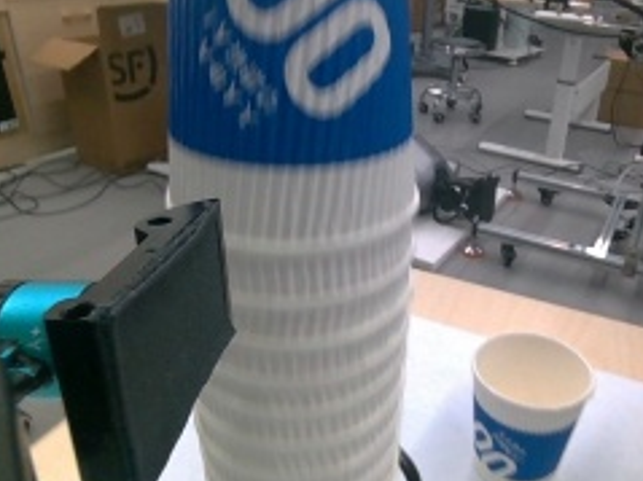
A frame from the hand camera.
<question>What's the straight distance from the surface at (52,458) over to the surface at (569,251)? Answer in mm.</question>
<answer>1694 millimetres</answer>
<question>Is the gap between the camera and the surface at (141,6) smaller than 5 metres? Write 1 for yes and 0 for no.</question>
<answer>1</answer>
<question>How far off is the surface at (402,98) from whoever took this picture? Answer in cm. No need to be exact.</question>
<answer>16 centimetres</answer>
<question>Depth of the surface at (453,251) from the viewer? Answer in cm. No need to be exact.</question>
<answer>193 centimetres</answer>
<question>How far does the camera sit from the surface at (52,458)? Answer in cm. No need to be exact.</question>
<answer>45 centimetres</answer>
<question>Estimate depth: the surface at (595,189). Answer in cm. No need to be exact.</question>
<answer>220 centimetres</answer>
